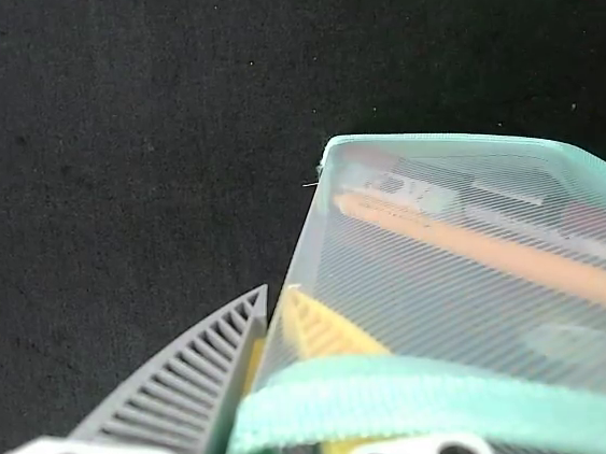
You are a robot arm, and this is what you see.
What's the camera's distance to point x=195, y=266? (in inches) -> approximately 10.1 in
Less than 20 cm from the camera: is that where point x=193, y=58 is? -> no
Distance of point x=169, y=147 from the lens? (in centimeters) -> approximately 24.6 cm
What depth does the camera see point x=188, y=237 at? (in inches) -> approximately 10.0 in
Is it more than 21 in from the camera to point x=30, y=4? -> no
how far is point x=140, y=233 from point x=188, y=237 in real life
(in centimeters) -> approximately 2.5 cm
